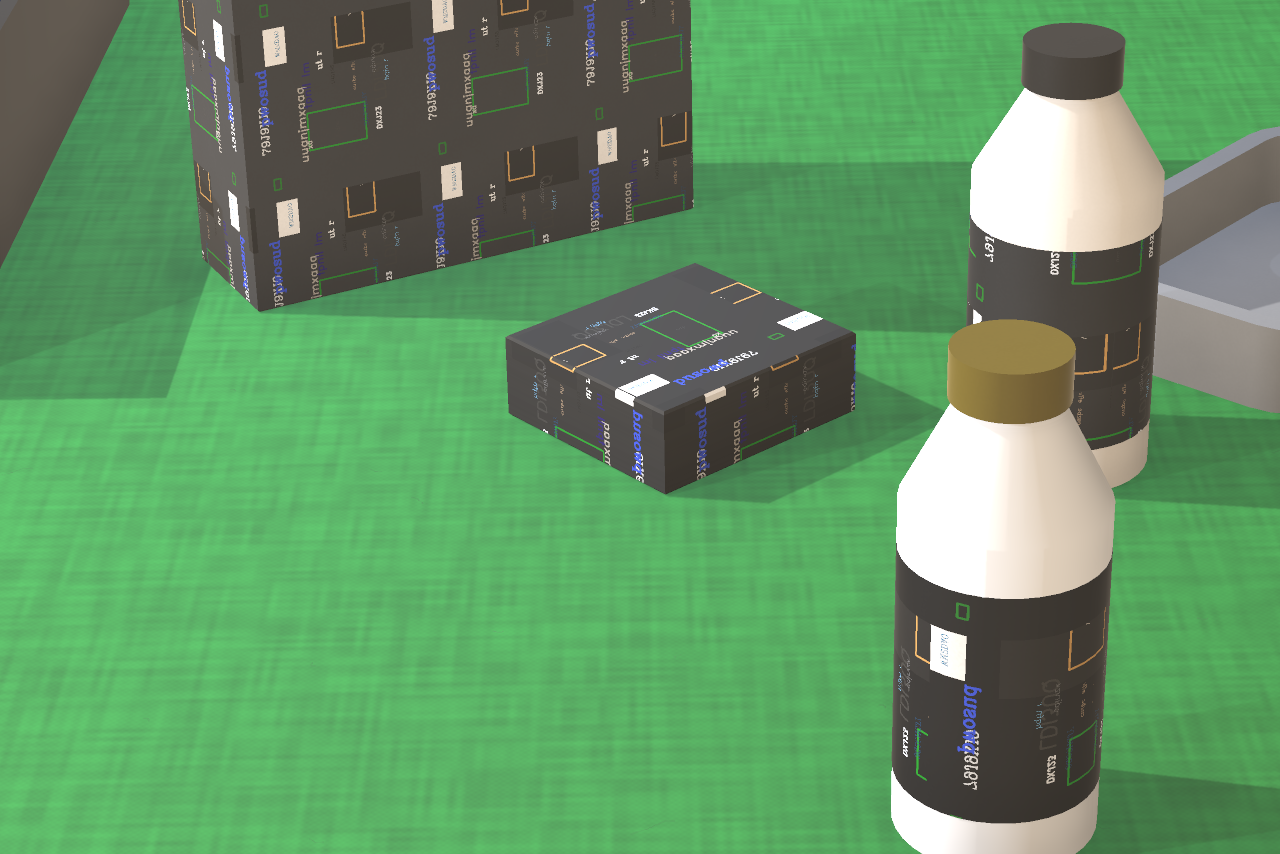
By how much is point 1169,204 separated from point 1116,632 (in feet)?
0.83

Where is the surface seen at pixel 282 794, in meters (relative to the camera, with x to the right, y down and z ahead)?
(-0.094, 0.096, 0.797)

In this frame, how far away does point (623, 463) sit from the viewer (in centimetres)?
94.8

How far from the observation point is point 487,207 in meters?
1.09

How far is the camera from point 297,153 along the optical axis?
1043 millimetres

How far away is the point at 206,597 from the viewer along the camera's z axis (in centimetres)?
88.8

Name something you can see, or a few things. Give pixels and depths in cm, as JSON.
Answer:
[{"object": "box", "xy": [680, 376], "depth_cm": 94.5}]

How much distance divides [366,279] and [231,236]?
5.0 centimetres

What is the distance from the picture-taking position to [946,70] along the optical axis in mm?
1258

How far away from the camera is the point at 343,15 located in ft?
3.38

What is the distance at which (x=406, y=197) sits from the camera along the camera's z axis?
1.07 metres

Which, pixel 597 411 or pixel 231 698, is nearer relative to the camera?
pixel 231 698

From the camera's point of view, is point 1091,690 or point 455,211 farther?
point 455,211

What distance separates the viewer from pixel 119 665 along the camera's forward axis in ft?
2.81

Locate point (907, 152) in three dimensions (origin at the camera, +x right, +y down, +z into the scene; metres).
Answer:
(0.104, -0.106, 1.180)

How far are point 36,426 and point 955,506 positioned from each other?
0.38 metres

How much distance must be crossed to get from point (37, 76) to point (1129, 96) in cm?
43.2
